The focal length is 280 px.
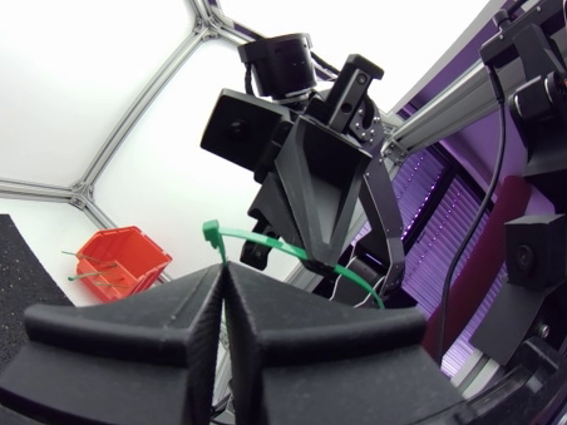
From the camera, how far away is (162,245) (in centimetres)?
81.2

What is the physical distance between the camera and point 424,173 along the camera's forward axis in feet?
8.56

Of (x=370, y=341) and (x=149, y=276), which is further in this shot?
(x=149, y=276)

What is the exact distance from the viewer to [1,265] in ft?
1.02

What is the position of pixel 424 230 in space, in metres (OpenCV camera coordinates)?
(1.385, 0.187, 2.533)

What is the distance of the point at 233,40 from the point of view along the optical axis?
2.603ft

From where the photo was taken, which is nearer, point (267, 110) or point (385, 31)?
point (267, 110)

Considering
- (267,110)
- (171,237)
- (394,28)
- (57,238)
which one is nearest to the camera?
(267,110)

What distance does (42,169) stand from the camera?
0.58 metres

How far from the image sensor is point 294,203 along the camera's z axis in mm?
130

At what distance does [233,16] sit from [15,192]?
814 mm

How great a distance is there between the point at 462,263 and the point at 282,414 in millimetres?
3036

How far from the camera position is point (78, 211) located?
742 millimetres

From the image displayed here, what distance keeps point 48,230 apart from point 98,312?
29.11 inches

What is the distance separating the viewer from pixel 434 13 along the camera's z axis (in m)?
0.35

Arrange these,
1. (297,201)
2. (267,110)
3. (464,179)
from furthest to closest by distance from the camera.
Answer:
(464,179)
(267,110)
(297,201)

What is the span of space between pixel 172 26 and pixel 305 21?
1.391 ft

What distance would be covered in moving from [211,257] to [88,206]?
445 mm

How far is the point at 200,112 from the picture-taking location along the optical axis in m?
0.81

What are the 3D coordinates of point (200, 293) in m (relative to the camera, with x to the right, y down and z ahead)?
(-0.020, 0.020, 0.066)

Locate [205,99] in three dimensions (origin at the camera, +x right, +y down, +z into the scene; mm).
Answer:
(-236, -354, 816)

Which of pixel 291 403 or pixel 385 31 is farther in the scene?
pixel 385 31

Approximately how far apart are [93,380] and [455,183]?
3.11m
